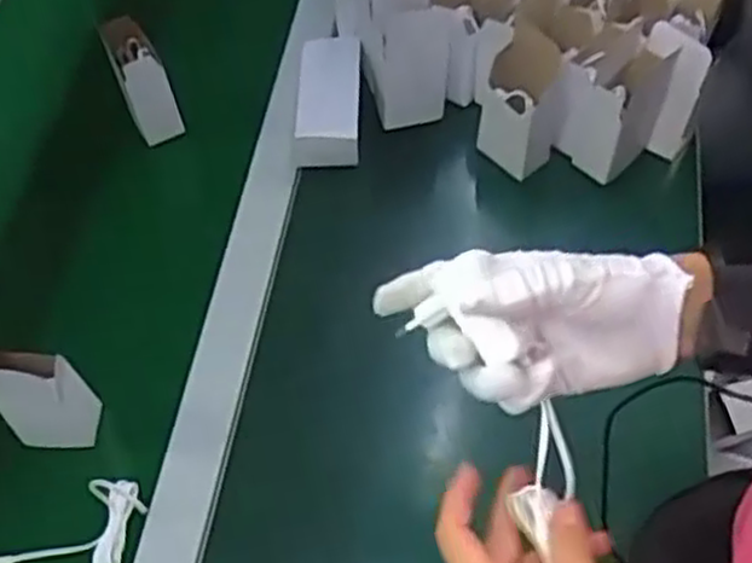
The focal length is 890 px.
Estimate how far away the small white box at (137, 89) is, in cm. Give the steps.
Endpoints: (118, 17), (167, 142)
Real size ≈ 13.8 cm
Apparent size = sqrt((167 - 118)^2 + (142 - 17)^2) = 134 px
Depth = focal length * real size / apparent size = 890 * 13.8 / 134 = 91.7 cm
